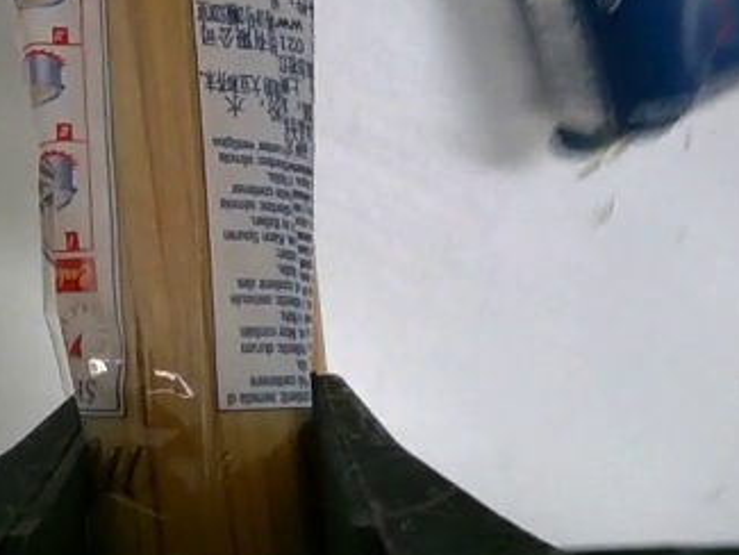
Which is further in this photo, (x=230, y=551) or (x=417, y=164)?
(x=417, y=164)

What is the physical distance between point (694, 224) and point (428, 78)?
10.3 centimetres

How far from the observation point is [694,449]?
32.7cm

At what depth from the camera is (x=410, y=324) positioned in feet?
0.927

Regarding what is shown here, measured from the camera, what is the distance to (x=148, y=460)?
109mm

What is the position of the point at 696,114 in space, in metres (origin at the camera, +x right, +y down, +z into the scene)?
(0.099, -0.050, 0.289)

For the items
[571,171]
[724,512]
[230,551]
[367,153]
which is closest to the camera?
[230,551]

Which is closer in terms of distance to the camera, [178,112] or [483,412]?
[178,112]

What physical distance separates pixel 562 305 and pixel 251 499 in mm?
200

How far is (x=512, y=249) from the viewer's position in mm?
285

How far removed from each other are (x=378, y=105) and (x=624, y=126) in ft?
0.218

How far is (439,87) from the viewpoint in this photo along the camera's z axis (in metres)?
0.263

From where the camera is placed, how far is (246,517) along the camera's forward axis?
0.363 ft

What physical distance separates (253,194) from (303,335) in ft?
0.066

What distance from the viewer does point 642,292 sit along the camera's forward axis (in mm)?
302

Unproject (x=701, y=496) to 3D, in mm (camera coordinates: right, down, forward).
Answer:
(117, 79, 334)

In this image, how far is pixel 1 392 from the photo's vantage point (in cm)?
25.2

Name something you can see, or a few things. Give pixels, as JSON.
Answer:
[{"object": "clear spaghetti pack", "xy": [176, 189]}]
